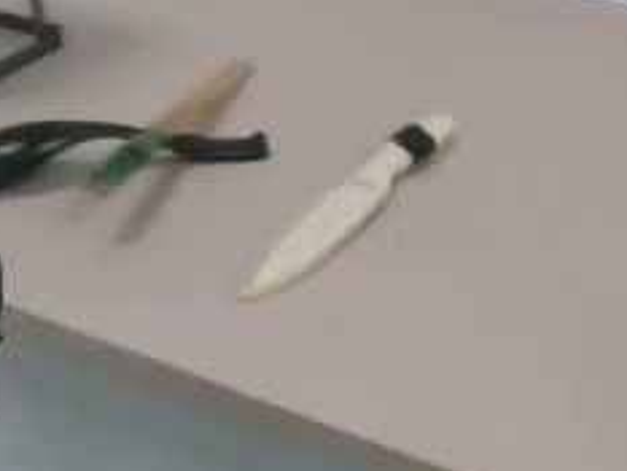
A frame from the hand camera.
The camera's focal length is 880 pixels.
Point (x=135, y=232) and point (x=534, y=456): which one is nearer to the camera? point (x=534, y=456)
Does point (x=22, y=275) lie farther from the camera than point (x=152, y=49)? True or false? False
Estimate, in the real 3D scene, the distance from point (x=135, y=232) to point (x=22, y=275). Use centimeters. 5.9
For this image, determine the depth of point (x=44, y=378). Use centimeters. 40.5
